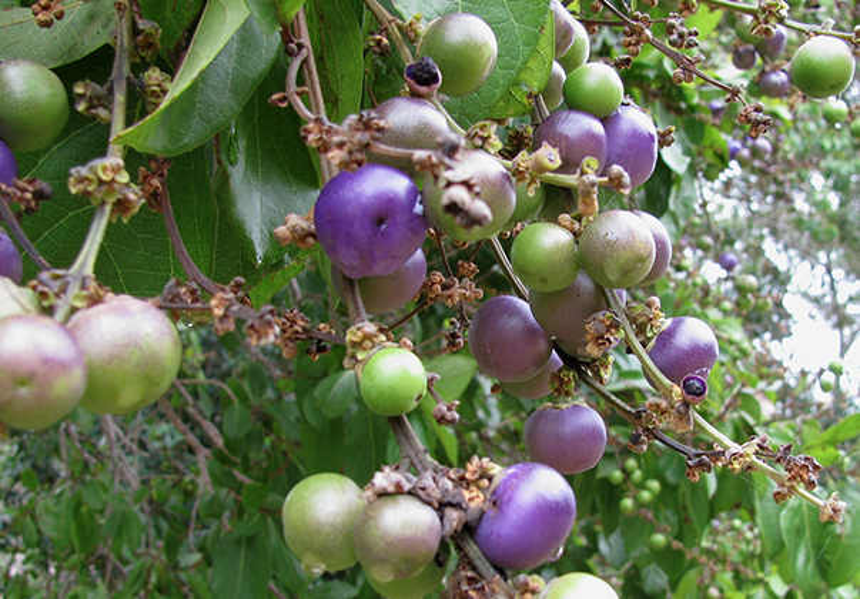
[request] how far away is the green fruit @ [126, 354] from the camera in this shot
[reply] 10.1 centimeters
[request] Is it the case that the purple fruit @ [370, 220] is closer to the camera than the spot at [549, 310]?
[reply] yes
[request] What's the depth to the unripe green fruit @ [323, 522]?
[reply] 10.8 centimeters
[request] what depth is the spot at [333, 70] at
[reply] 15.7 centimeters
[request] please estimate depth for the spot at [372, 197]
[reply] 11.2 centimeters
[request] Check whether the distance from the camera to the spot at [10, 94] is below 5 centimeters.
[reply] no
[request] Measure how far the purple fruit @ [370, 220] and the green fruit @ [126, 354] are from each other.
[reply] 2.7 centimeters
